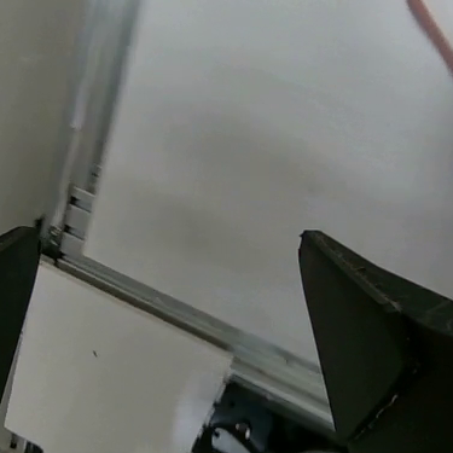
What's the approach-axis offset to the drawstring at (x=449, y=57) from the fingertips?
A) 38.1 centimeters
B) 15.4 centimeters
C) 24.3 centimeters
-> B
what's the side-to-side gap from the fingers to the drawstring at (x=449, y=57)
A) left: 16.2 centimeters
B) right: 16.2 centimeters
-> B
